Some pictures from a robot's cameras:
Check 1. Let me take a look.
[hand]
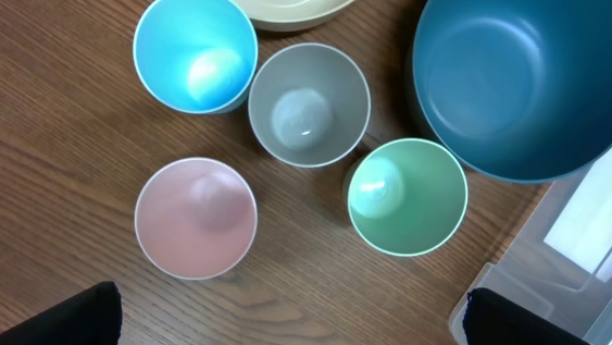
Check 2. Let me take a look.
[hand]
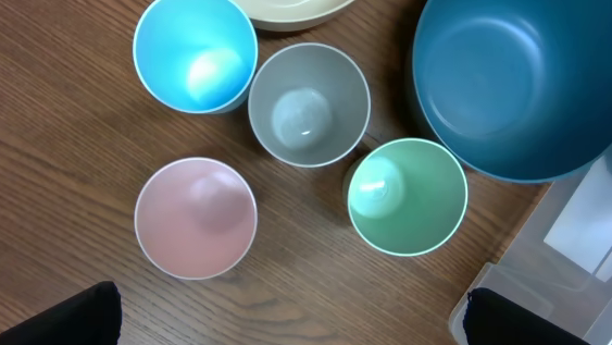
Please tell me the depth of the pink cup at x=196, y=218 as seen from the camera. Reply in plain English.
About 29.1 centimetres from the camera.

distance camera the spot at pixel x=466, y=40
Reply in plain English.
It's roughly 31.0 centimetres from the lens.

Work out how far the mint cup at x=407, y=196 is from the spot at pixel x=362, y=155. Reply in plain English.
The distance is about 5.2 centimetres.

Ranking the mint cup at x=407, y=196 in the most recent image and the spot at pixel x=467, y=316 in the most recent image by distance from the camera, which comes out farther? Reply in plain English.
That would be the mint cup at x=407, y=196 in the most recent image.

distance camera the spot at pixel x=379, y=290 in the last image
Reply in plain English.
Approximately 31.4 centimetres.

